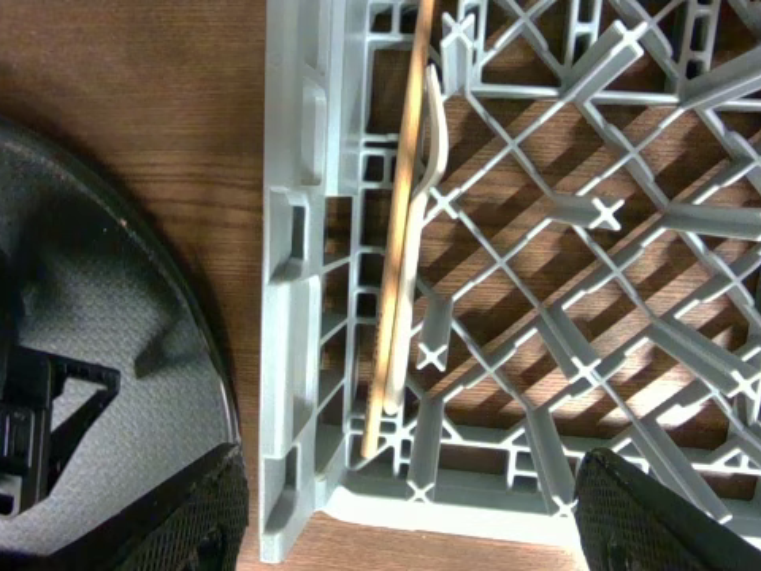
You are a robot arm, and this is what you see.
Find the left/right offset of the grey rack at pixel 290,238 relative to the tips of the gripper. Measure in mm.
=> Left: 45 mm.
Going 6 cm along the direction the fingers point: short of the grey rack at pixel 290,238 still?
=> Yep.
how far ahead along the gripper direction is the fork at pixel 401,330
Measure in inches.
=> 5.4 in.
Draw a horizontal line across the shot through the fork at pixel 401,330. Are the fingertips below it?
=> Yep.
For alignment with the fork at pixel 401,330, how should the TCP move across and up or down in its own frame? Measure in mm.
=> Left: 6 mm, down: 48 mm.
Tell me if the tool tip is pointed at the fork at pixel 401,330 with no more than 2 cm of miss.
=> Nope.
